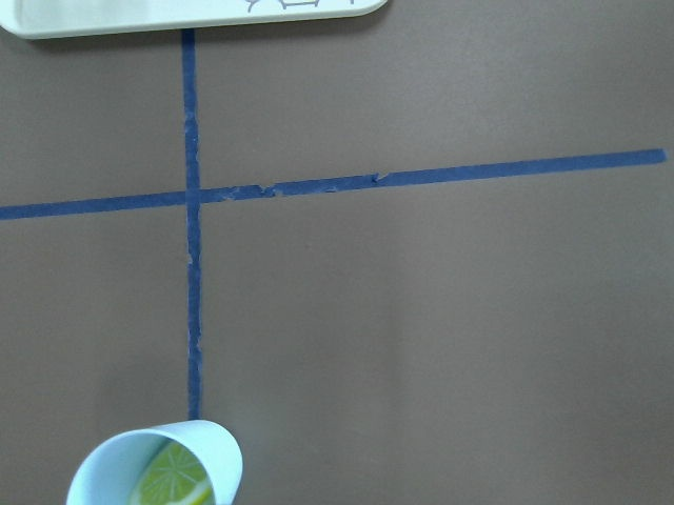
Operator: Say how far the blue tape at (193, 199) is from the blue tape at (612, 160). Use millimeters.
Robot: approximately 290 mm
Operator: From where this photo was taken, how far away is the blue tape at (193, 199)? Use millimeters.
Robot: approximately 346 mm
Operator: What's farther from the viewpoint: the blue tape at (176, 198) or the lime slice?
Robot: the blue tape
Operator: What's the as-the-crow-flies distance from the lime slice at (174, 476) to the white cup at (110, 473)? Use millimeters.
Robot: approximately 39 mm
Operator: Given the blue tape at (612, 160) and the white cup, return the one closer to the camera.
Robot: the white cup
